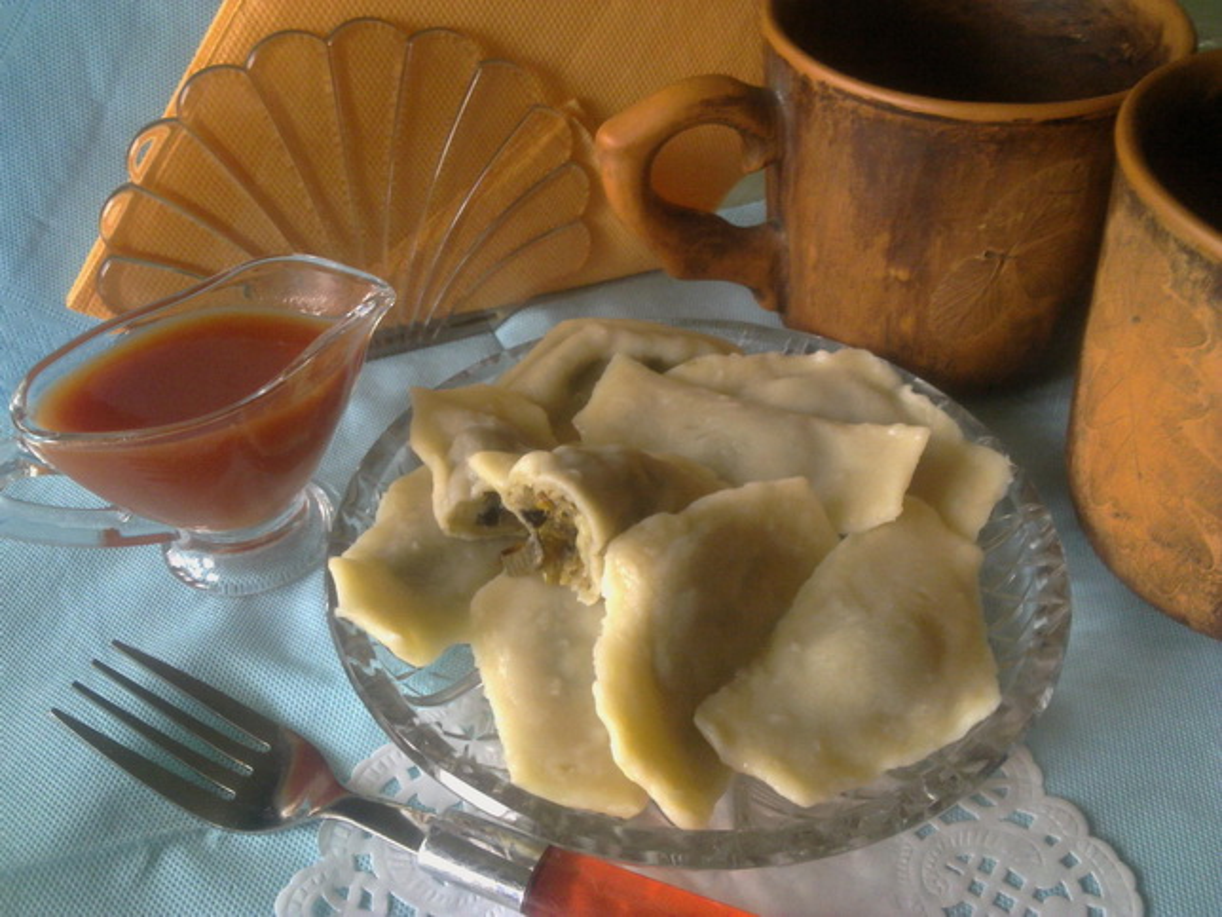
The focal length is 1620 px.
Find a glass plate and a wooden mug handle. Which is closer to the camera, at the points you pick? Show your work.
Glass plate: at (748, 805), depth ≈ 37.1 cm
Wooden mug handle: at (687, 224), depth ≈ 47.6 cm
Compare the depths: 37.1 < 47.6
Closer: glass plate
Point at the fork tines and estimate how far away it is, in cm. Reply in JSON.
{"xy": [196, 762], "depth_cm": 39.7}
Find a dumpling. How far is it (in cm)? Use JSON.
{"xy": [756, 441], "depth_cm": 41.7}
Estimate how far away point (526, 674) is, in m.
0.377
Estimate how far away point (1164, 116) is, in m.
0.402
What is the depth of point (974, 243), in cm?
43.5
